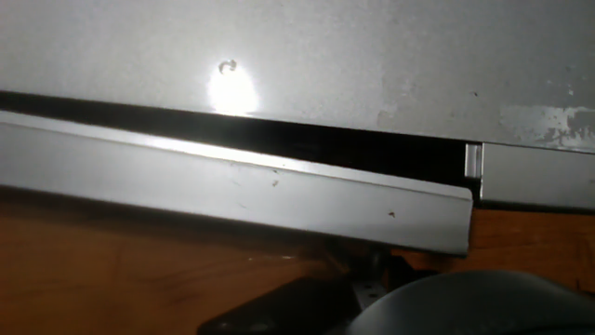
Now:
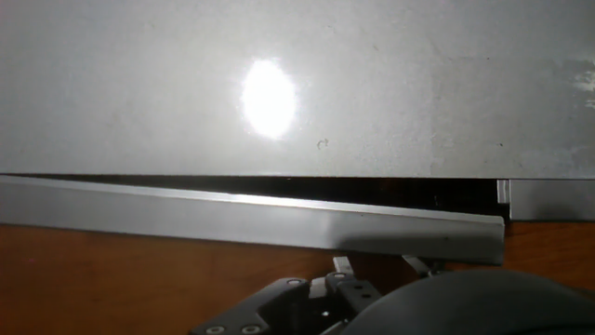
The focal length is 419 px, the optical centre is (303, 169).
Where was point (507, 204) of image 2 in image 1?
[477, 178]
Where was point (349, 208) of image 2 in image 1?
[258, 165]
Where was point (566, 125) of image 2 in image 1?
[561, 76]
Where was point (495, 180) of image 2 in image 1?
[463, 145]
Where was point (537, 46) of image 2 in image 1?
out of view
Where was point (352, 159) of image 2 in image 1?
[270, 95]
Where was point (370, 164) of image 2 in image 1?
[294, 104]
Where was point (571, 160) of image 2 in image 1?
[565, 124]
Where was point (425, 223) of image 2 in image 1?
[364, 195]
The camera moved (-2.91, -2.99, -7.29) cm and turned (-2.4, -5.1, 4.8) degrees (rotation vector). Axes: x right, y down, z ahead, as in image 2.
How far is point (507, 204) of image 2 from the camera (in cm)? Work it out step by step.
In image 1: (477, 178)
Lens distortion: small
Corrected for the turn = (477, 178) rotated by (2.4, 5.1, -4.8) degrees = (522, 144)
Parallax in y = 144 − 204 = -60 px
Pixels from centre = 144 − 169 = -25 px
Depth = (focal length × move down − pixels from centre × move ahead) / parallax = (419 × (-2.99) − (-25) × (-7.29)) / (-60) = (-1252.81 − 182.25) / (-60) = -1435.06 / (-60) = 23.9 cm
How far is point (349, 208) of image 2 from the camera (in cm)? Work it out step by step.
In image 1: (258, 165)
Lens distortion: small
Corrected for the turn = (258, 165) rotated by (2.4, 5.1, -4.8) degrees = (294, 150)
Parallax in y = 150 − 208 = -58 px
Pixels from centre = 150 − 169 = -19 px
Depth = (focal length × move down − pixels from centre × move ahead) / parallax = (419 × (-2.99) − (-19) × (-7.29)) / (-58) = (-1252.81 − 138.51) / (-58) = -1391.32 / (-58) = 24.0 cm
